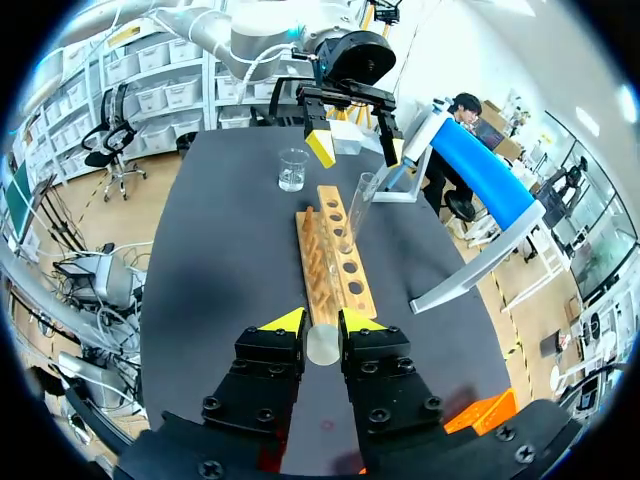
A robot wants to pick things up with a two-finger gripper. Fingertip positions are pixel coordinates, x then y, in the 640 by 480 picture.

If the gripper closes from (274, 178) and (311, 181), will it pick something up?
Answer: No

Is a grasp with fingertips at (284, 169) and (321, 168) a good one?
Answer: No

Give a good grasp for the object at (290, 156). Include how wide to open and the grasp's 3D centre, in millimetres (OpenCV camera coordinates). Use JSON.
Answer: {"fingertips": [[274, 166], [310, 169]], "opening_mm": 83, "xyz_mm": [-71, -146, 452]}

